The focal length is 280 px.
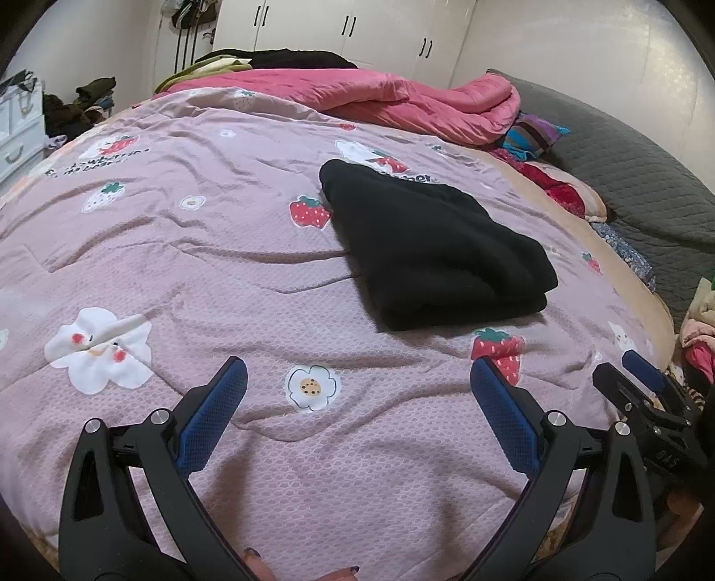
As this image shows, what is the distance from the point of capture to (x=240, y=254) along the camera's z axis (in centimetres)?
23.0

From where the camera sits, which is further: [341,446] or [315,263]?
[315,263]

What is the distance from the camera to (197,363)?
0.140m

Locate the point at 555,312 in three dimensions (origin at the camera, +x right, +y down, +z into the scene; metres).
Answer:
(0.227, 0.032, 0.255)

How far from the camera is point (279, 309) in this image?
0.197 m

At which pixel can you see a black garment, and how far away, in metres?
[438,250], 0.201 metres

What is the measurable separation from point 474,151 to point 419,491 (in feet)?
4.129

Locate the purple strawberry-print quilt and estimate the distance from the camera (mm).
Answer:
(188, 268), 202 mm

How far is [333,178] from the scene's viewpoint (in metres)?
0.304

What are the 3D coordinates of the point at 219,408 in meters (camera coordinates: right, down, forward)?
(-0.049, 0.044, 0.082)

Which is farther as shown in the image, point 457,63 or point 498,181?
point 457,63

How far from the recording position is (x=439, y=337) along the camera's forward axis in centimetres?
20.2

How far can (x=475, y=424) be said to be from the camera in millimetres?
151

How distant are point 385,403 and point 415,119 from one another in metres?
1.070

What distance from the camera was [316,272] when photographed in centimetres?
24.1

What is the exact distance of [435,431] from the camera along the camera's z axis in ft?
0.474

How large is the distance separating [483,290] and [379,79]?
3.153 ft

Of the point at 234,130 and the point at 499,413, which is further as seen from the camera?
the point at 234,130

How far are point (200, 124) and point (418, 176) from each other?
0.468 meters
